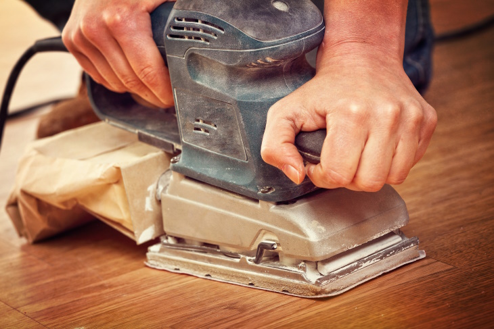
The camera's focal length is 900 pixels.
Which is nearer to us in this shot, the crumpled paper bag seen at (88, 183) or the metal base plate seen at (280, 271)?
The metal base plate.
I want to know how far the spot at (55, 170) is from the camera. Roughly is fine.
68 cm from the camera.
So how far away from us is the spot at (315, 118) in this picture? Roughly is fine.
About 53 cm.
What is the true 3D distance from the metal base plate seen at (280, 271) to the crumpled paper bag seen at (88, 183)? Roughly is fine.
~17 cm
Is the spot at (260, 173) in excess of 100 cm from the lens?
no
